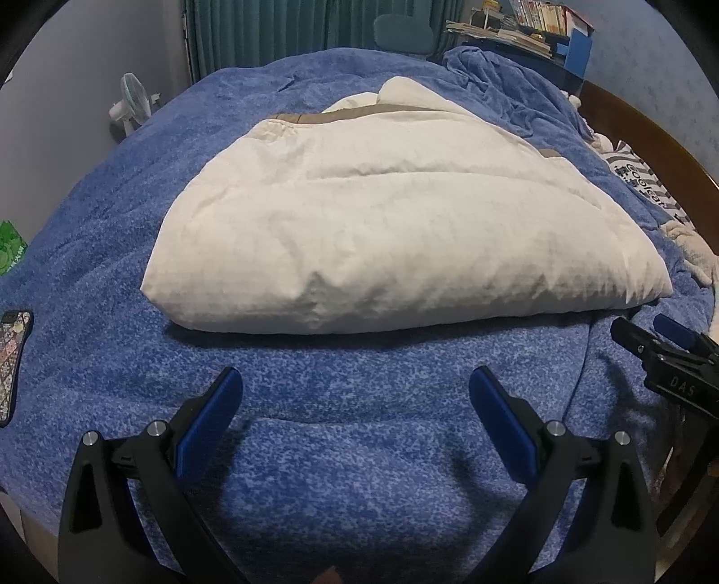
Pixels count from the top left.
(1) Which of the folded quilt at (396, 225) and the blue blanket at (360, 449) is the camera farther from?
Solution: folded quilt
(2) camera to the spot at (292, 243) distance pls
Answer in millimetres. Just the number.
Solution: 139
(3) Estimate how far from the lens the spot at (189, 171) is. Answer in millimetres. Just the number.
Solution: 305
